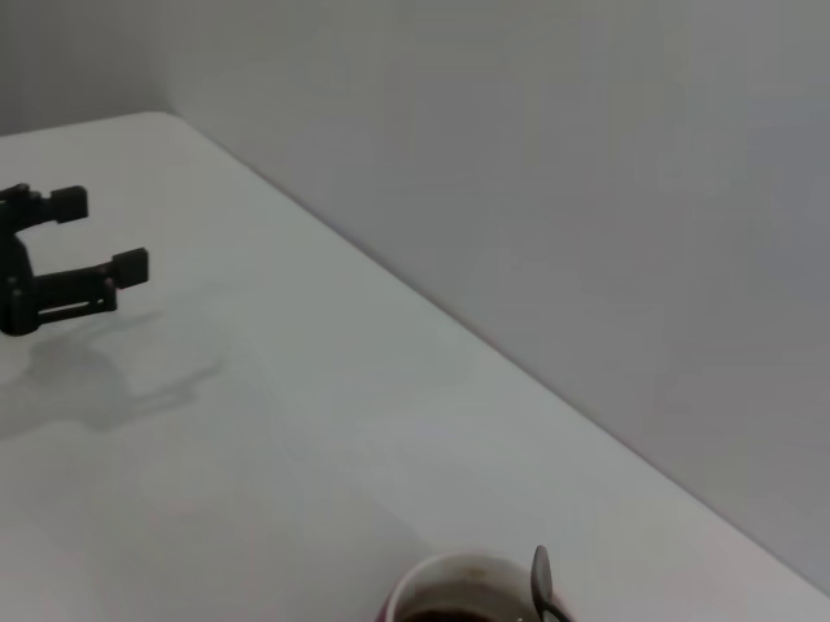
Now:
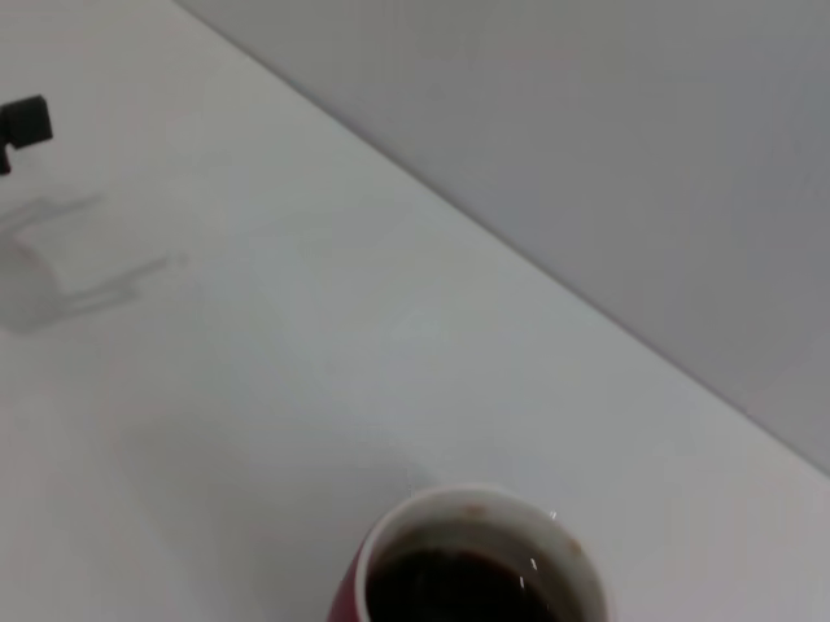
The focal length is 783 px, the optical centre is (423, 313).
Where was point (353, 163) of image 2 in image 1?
[370, 283]
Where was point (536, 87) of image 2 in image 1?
[524, 230]
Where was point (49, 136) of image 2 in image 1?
[146, 279]
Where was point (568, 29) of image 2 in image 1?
[549, 189]
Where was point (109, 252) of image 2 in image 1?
[169, 359]
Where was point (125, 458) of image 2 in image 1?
[187, 533]
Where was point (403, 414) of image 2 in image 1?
[415, 499]
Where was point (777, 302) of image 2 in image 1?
[722, 409]
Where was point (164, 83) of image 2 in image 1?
[210, 213]
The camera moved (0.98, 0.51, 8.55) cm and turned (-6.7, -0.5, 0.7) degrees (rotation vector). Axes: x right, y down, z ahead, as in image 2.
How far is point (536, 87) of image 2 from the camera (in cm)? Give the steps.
Match in image 1: (524, 230)
Lens distortion: small
Without the rotation = (524, 230) rotated by (6.7, 0.5, -0.7) degrees = (531, 134)
Parallax in y = 134 - 87 = 47 px
Pixels from centre = 134 - 313 = -179 px
Depth = (focal length * move down - pixels from centre * move ahead) / parallax = (783 * 0.51 - (-179) * 8.55) / 47 = (399.33 - (-1530.45)) / 47 = 1929.78 / 47 = 41.1 cm
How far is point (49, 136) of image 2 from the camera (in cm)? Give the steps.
Match in image 1: (146, 279)
Lens distortion: small
Without the rotation = (146, 279) rotated by (6.7, 0.5, -0.7) degrees = (150, 190)
Parallax in x = 150 - 49 = 101 px
Pixels from centre = 150 - 423 = -273 px
Depth = (focal length * move right - pixels from centre * move ahead) / parallax = (783 * 0.98 - (-273) * 8.55) / 101 = (767.34 - (-2334.15)) / 101 = 3101.49 / 101 = 30.7 cm
